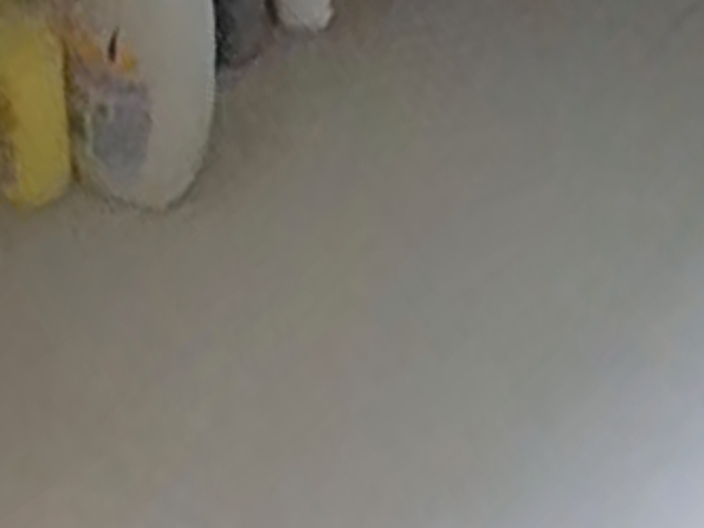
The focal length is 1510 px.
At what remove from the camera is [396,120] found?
3.749ft

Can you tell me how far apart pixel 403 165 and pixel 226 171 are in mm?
139

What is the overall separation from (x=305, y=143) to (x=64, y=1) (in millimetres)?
222

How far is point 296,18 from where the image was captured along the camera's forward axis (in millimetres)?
1245

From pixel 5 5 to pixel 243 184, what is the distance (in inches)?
9.42

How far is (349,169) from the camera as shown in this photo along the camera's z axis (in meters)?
1.131

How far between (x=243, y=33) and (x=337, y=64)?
11.7cm

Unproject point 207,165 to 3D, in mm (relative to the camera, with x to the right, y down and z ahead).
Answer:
(-105, -72, 1087)

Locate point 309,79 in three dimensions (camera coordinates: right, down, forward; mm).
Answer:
(-32, -136, 1113)

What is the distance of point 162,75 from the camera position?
1.036m

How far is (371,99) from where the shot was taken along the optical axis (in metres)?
1.133

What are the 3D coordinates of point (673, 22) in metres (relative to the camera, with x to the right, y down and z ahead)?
(0.271, -0.206, 1.317)

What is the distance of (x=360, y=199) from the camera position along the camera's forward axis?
113.2 cm

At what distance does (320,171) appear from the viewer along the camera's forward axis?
3.680 ft

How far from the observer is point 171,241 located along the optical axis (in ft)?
3.552

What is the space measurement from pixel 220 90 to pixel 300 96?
2.42 inches

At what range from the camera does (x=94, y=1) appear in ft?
3.259
